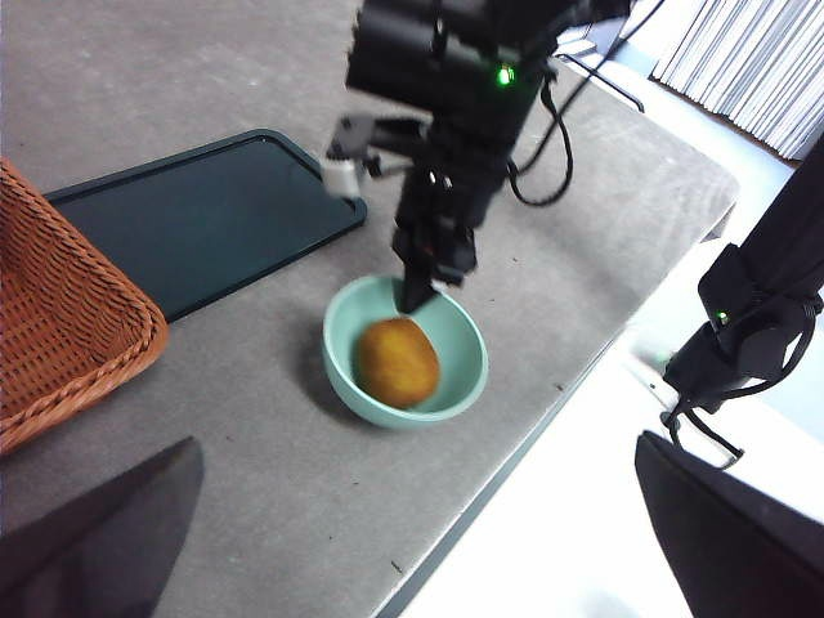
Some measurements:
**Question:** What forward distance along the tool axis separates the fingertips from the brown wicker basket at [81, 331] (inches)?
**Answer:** 10.5 inches.

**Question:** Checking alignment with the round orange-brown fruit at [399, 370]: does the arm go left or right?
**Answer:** Left.

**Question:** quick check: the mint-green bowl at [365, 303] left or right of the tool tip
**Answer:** Left.

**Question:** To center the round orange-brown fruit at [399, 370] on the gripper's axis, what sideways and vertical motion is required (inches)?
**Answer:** Left 0.7 inches / down 4.6 inches.

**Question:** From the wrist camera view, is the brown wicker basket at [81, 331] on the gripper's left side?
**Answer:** Yes.

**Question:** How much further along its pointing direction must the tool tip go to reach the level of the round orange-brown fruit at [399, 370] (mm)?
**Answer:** 271 millimeters.

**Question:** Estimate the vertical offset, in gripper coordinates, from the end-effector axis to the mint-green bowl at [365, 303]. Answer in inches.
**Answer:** Down 3.1 inches.

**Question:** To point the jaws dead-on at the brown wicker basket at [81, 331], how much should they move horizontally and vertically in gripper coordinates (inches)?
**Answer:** Left 9.2 inches / down 3.3 inches.

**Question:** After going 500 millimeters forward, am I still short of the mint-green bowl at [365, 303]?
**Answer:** No.

